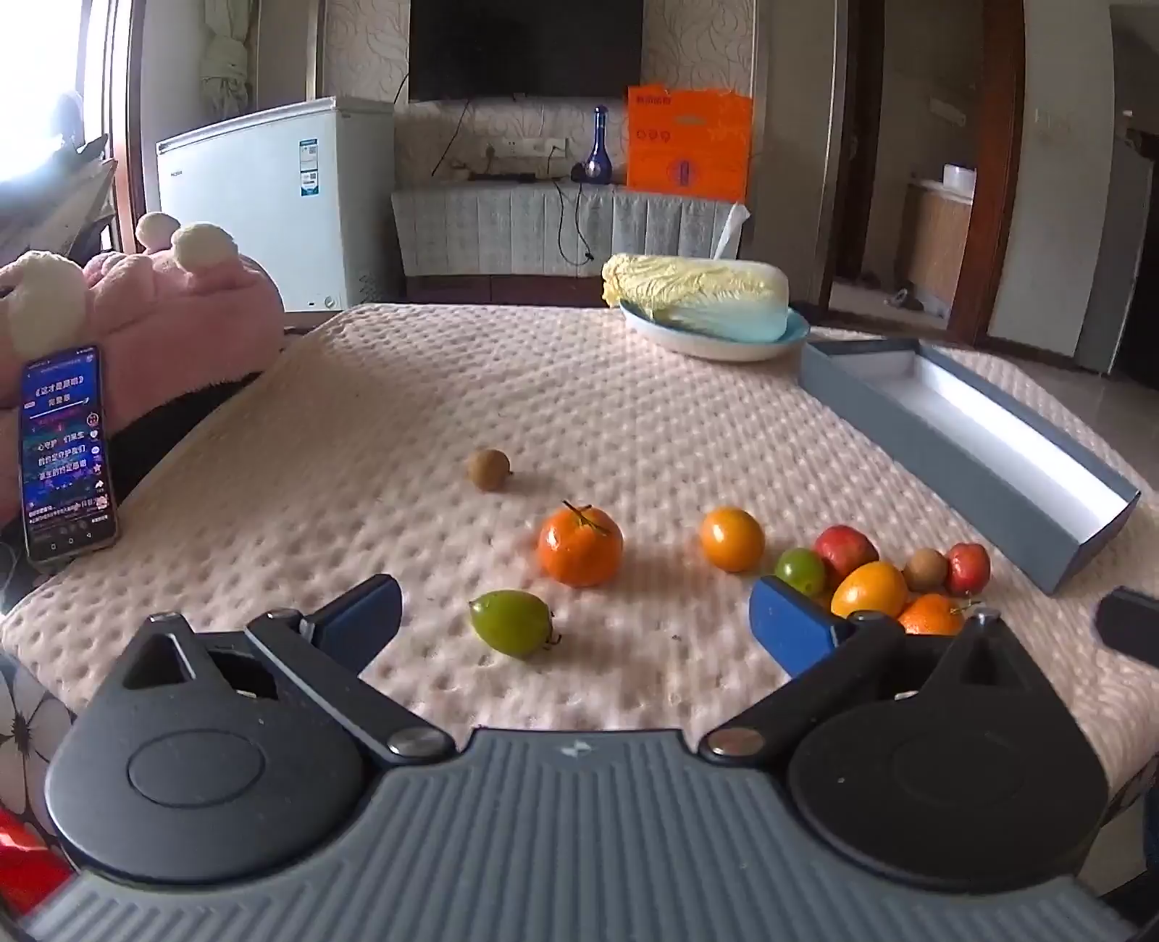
How wide do my fingers need to spread to hold the green fruit at (x=511, y=624)? Answer in centimeters.
~3.0 centimeters

Calculate the distance from the tangerine at (x=580, y=545) to the orange fruit at (x=732, y=538). Answer in centimeters.
~7.6 centimeters

Report the point-to-point distance between the pink plush toy at (x=174, y=304) and the grey box at (x=971, y=435). Answer in centimeters.
~70.0 centimeters

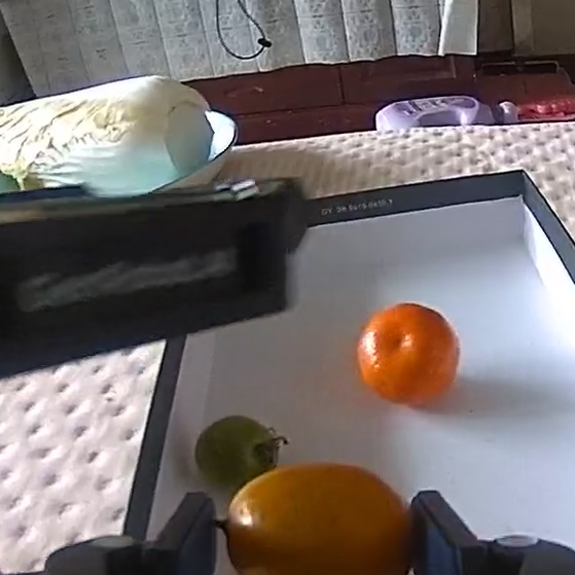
How wide do my fingers need to spread to hold the tangerine at (x=407, y=352)? Answer in centimeters.
~4.1 centimeters

Calculate the distance from the green fruit at (x=236, y=450) to the yellow-orange fruit at (x=320, y=537). Answer in centimeters.
~15.3 centimeters

